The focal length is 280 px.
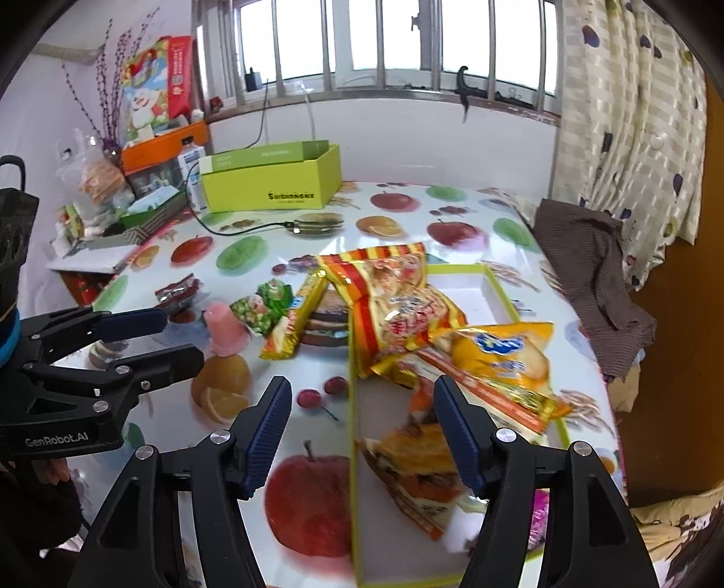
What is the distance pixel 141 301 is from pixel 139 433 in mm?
221

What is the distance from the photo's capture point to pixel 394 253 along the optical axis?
263 millimetres

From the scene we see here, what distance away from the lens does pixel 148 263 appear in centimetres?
39.6

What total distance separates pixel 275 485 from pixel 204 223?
0.514 meters

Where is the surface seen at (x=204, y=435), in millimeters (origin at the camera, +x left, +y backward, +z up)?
(134, -193, -109)

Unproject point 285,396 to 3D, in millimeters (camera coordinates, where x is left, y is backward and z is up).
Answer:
(31, -107, -36)

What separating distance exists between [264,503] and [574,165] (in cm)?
83.9

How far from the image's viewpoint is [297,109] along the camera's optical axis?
0.602 meters

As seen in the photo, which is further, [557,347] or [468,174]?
[468,174]

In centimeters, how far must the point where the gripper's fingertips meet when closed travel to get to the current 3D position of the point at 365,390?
9.8

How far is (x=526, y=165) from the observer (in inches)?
22.67

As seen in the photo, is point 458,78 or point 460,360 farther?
point 458,78

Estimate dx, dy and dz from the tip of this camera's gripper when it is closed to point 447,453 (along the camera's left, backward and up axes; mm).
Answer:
(-43, 6, -38)

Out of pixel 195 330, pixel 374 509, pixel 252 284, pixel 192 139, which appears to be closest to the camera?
pixel 374 509

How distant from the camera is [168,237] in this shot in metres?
0.461

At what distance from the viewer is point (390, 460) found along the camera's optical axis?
0.141m

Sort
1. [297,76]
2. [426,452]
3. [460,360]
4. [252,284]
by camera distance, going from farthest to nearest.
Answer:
1. [297,76]
2. [252,284]
3. [460,360]
4. [426,452]

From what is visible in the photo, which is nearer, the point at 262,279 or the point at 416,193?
the point at 262,279

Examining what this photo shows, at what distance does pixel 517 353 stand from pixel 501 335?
0.027m

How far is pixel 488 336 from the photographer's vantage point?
192mm

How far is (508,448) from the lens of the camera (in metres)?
0.066

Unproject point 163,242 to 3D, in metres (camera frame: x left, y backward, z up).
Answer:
(0.397, -0.446, 0.131)

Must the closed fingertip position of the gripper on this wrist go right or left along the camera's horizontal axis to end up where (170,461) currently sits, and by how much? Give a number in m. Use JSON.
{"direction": "left", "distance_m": 0.059}

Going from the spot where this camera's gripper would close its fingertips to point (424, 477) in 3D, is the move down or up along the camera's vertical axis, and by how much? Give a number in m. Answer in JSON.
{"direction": "down", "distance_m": 0.052}

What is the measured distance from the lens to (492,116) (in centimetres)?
51.8

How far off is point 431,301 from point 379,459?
5.57 inches

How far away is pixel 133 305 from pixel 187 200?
43.1 centimetres
